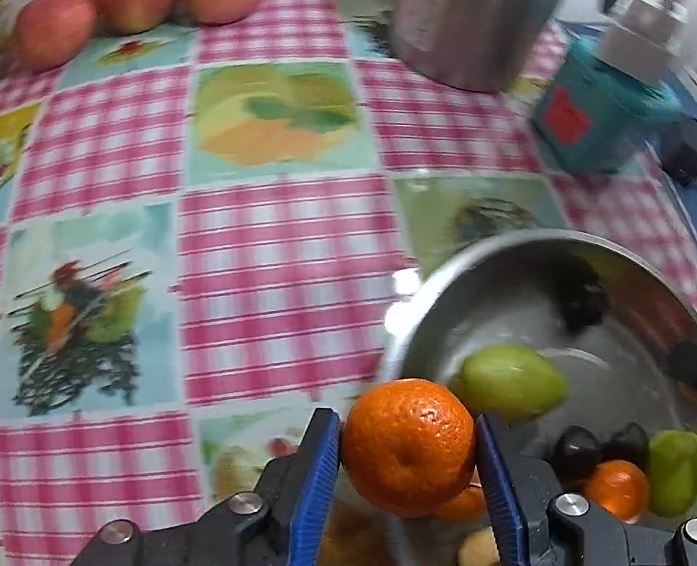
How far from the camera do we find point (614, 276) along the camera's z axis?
22.9 centimetres

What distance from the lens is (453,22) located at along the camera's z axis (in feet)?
0.886

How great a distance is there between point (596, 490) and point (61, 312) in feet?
0.951

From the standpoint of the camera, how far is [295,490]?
7.8 cm

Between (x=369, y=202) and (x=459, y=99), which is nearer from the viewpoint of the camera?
(x=369, y=202)

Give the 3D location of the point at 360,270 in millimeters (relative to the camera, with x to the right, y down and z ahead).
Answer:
(6, -7, 233)

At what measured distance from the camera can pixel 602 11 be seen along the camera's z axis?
0.208 metres

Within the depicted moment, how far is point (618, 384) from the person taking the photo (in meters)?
0.222

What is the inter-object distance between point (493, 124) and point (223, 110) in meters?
0.193

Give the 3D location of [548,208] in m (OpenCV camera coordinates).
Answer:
(0.133, -0.051, 0.272)

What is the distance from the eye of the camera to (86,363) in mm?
194

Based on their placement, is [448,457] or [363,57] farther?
[363,57]

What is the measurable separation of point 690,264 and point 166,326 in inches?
14.56

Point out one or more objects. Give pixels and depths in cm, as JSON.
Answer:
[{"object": "orange mandarin", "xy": [408, 445], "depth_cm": 10.4}, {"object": "steel bowl", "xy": [432, 302], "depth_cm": 19.5}, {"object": "teal box", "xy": [597, 115], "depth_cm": 24.4}]

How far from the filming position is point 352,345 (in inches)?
8.48

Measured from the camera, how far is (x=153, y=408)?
0.622 ft

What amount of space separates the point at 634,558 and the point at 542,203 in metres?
0.256

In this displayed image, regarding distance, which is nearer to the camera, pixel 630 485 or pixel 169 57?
pixel 630 485
